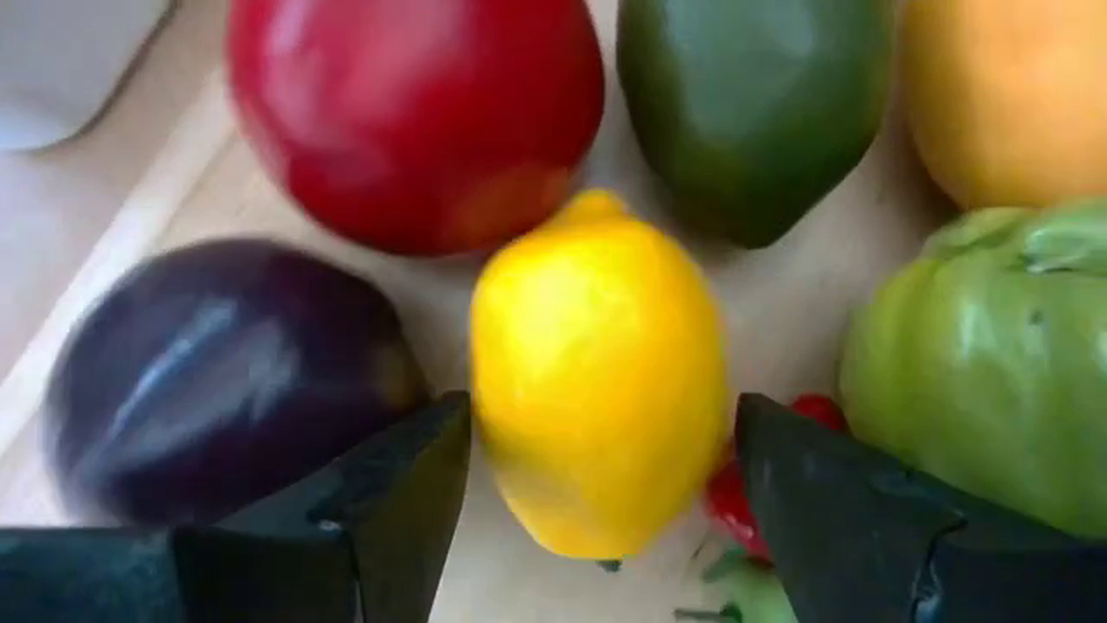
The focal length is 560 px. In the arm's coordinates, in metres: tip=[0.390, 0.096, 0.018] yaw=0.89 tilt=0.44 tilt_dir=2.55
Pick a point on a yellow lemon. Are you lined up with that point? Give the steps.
Yellow lemon: at (595, 398)
Spot straight below the gripper: (610, 414)
Offset right in the picture ≈ -0.003 m
Offset up in the picture ≈ 0.004 m
Picture right, in the arm's axes = (cos(yaw), sin(yaw)) = (cos(0.89), sin(0.89)) = (0.629, 0.777)
Picture up, in the arm's axes = (-sin(yaw), cos(yaw)) = (-0.777, 0.629)
Move = offset right · picture right + offset up · picture up = -0.003 · (0.629, 0.777) + 0.004 · (-0.777, 0.629) = (-0.005, 0.000) m
New position = tip + move = (0.390, 0.096) + (-0.005, 0.000) = (0.385, 0.096) m
Length of the move = √((-0.005)² + 0.000²) = 0.005 m
Lined up (within 0.02 m)? 0.005 < 0.02, so yes
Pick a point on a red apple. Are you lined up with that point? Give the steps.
Red apple: at (415, 113)
Spot straight below the gripper: (610, 414)
Offset right in the picture ≈ -0.031 m
Offset up in the picture ≈ 0.049 m
Picture right, in the arm's axes = (cos(yaw), sin(yaw)) = (cos(0.89), sin(0.89)) = (0.629, 0.777)
Picture up, in the arm's axes = (-sin(yaw), cos(yaw)) = (-0.777, 0.629)
Move = offset right · picture right + offset up · picture up = -0.031 · (0.629, 0.777) + 0.049 · (-0.777, 0.629) = (-0.058, 0.007) m
New position = tip + move = (0.390, 0.096) + (-0.058, 0.007) = (0.332, 0.103) m
Length of the move = √((-0.058)² + 0.007²) = 0.058 m
Lined up (within 0.02 m)? 0.058 ≥ 0.02, so no
